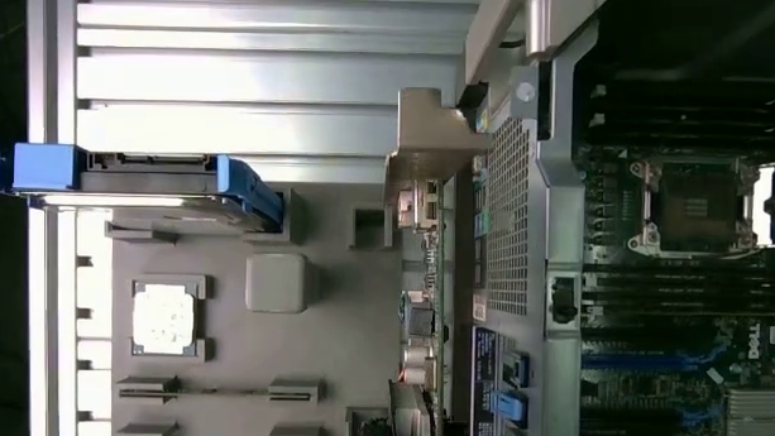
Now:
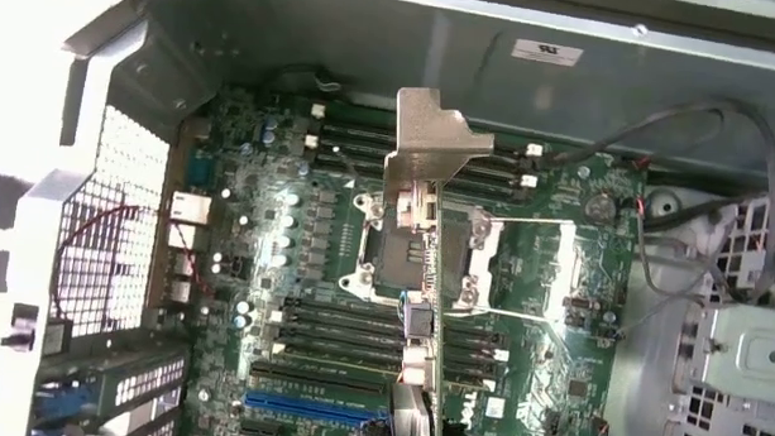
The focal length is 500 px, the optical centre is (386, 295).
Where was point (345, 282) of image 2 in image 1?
[633, 243]
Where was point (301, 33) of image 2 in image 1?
[649, 17]
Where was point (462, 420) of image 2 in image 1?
[749, 350]
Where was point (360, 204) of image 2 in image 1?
[636, 171]
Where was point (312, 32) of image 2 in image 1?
[664, 15]
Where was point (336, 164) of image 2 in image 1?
[610, 138]
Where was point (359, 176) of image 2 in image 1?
[631, 145]
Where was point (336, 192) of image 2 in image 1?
[613, 163]
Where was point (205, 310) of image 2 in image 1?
hidden
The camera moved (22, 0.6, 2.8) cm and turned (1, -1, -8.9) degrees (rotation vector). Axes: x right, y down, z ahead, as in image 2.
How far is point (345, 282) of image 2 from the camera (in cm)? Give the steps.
In image 1: (633, 243)
Lens distortion: small
Corrected for the turn = (633, 243) rotated by (-1, 1, 8.9) degrees = (648, 291)
Shift in x = 648 - 345 = 303 px
Pixels from centre = 648 - 386 = 262 px
Depth = (focal length × move right - pixels from centre × move ahead) / shift = (500 × 22 - 262 × 2.8) / 303 = (11000 - 733.6) / 303 = 10266.4 / 303 = 33.9 cm
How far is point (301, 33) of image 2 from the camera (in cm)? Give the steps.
In image 1: (649, 17)
Lens distortion: small
Corrected for the turn = (649, 17) rotated by (-1, 1, 8.9) degrees = (697, 70)
Shift in x = 697 - 301 = 396 px
Pixels from centre = 697 - 386 = 311 px
Depth = (focal length × move right - pixels from centre × move ahead) / shift = (500 × 22 - 311 × 2.8) / 396 = (11000 - 870.8) / 396 = 10129.2 / 396 = 25.6 cm
